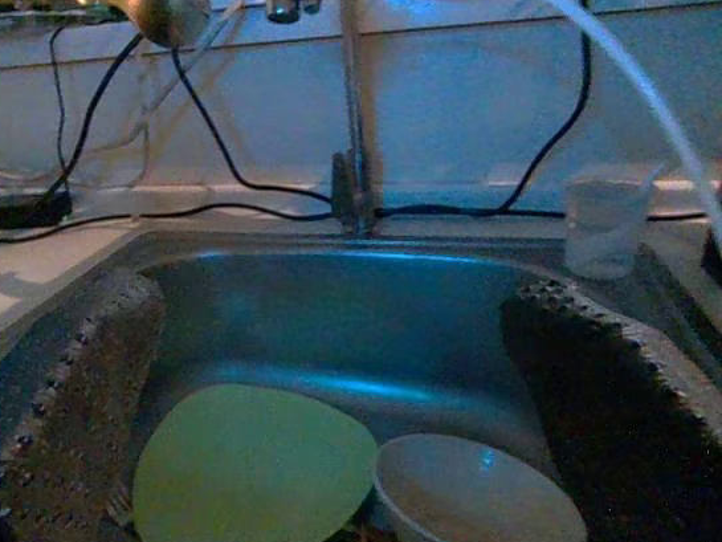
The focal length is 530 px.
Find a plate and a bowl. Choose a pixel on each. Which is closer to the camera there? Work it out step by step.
Plate: at (252, 473), depth ~ 48.0 cm
Bowl: at (477, 500), depth ~ 41.6 cm
Comparison: 41.6 < 48.0
Closer: bowl
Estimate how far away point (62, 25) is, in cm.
60.4
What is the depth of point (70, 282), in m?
0.523
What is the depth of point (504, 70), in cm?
50.5
